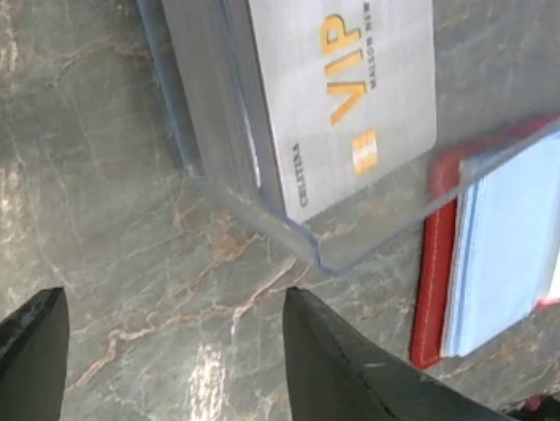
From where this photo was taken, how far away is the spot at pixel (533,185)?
About 308 millimetres
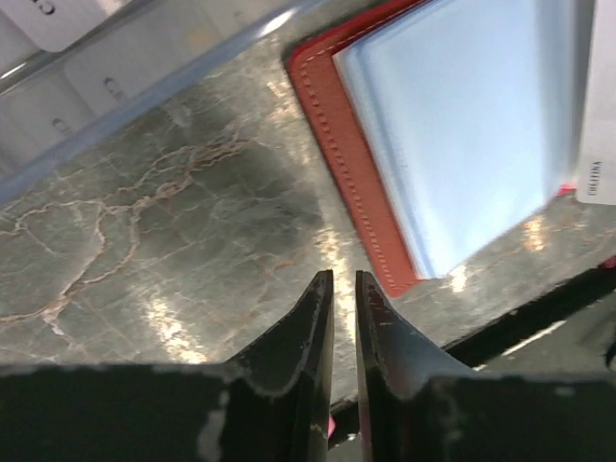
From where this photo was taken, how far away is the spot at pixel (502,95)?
About 140 millimetres
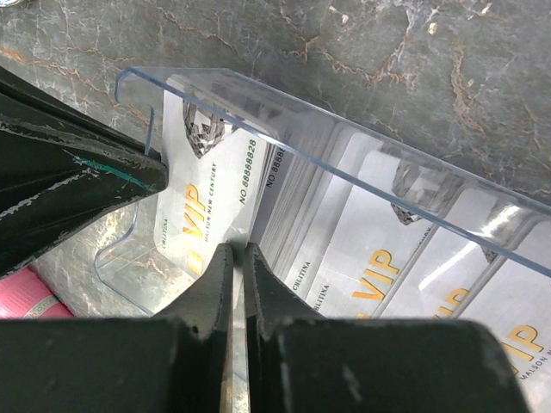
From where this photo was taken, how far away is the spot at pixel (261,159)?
About 126 millimetres
